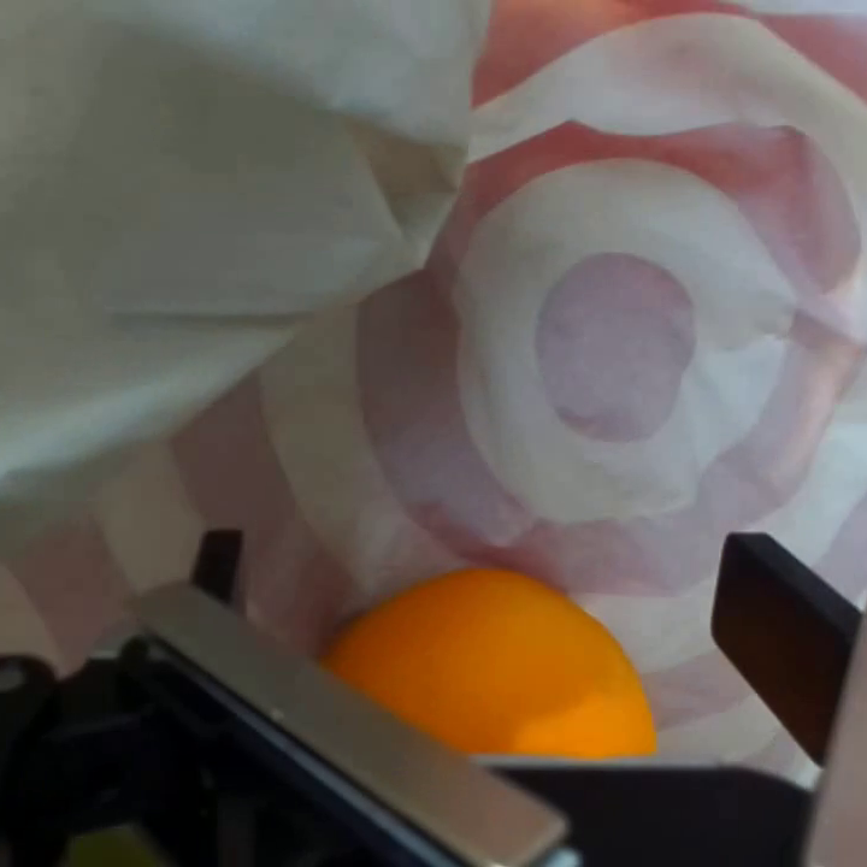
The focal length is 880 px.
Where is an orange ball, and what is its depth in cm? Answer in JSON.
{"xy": [495, 664], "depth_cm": 18.9}
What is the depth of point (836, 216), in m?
0.20
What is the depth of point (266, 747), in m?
0.09
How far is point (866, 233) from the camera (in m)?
0.20
